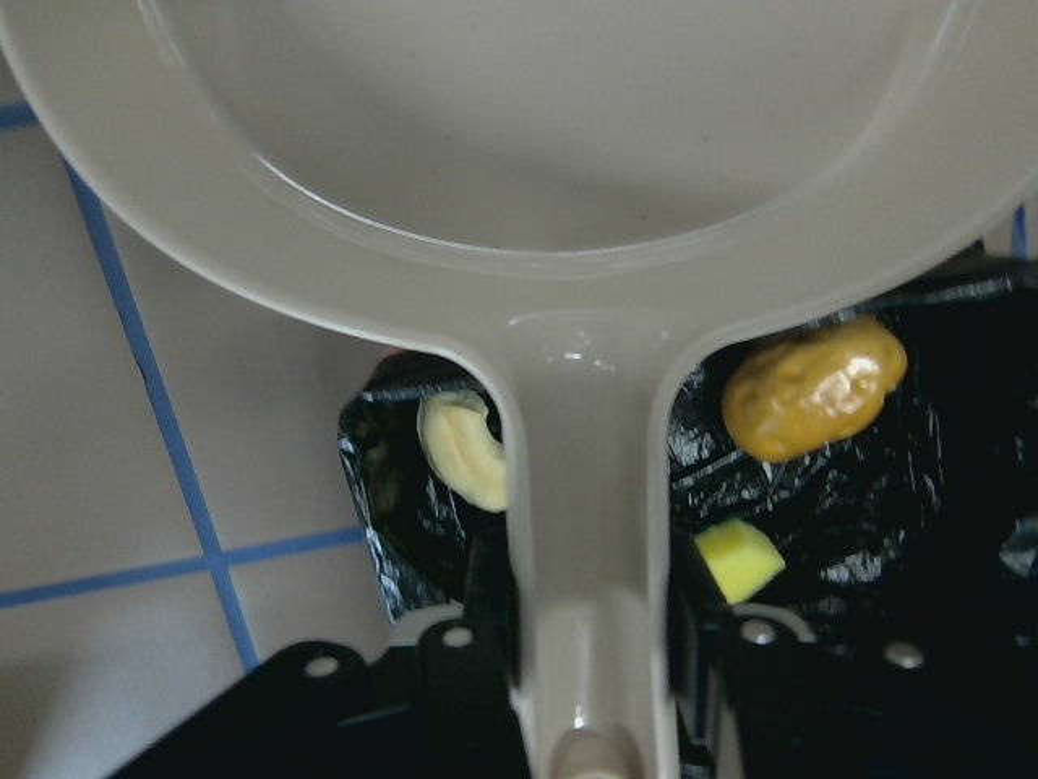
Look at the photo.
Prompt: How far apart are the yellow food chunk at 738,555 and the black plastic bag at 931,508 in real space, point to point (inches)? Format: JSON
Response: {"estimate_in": 4.5}

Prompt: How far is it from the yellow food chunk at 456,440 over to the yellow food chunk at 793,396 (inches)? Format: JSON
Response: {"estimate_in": 6.9}

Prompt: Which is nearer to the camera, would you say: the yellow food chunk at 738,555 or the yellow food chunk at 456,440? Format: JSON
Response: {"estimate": "yellow food chunk at 456,440"}

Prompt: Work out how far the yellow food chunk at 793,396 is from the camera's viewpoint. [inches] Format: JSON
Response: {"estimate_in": 15.4}

